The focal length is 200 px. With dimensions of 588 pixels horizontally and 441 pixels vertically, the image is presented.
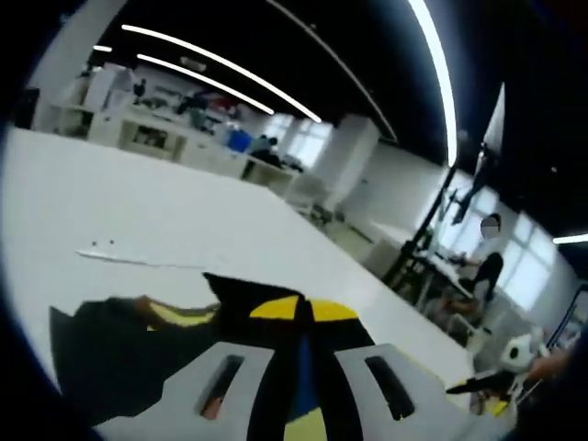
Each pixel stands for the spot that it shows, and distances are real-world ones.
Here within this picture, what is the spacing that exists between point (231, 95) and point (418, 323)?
6288mm

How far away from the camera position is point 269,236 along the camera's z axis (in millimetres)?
520

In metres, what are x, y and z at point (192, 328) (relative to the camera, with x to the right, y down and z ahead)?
(-0.120, 0.124, 0.163)

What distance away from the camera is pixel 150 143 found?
9.802 ft

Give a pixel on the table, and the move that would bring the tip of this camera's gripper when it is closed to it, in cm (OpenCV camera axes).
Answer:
(444,267), offset (54.0, 14.7, 45.3)

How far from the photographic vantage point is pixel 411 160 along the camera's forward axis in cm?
403.2

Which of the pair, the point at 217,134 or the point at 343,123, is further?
the point at 343,123

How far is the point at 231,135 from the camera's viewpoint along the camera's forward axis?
7.358 feet

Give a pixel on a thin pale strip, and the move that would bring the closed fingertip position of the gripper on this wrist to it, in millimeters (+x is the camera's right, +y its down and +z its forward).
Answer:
(138, 260), offset (-237, 15, 80)

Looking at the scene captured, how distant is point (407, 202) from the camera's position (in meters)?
3.949

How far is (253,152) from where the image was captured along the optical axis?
256.9 centimetres

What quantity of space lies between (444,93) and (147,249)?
2652 millimetres

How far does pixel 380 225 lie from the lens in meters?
2.179

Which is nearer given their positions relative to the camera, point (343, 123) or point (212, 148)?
point (212, 148)

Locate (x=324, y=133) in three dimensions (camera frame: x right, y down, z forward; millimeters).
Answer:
(599, -2192, 4882)

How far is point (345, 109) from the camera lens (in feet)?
13.876

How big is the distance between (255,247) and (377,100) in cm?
373.3

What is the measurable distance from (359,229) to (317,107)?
3.545m
